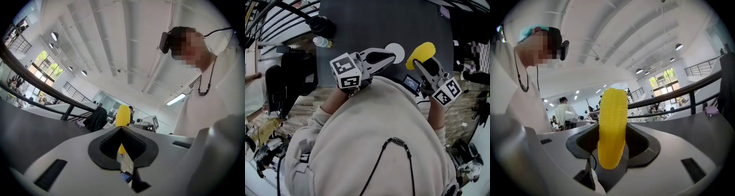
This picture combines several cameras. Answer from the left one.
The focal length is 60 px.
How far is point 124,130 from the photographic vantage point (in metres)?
0.092

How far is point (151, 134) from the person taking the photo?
0.211 feet

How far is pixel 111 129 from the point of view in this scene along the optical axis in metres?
0.088

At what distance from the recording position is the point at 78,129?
1.647 feet

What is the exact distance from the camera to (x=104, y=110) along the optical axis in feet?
3.460

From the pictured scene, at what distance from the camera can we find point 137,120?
0.304 metres

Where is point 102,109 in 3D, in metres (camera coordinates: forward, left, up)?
(1.029, 0.375, -0.211)

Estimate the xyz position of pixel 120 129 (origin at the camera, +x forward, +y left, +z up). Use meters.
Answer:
(0.096, 0.004, -0.057)

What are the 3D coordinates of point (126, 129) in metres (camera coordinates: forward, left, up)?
(0.090, -0.006, -0.053)

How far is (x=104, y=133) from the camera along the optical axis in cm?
7.5

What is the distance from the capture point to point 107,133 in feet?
0.251

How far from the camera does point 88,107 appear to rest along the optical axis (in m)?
0.814
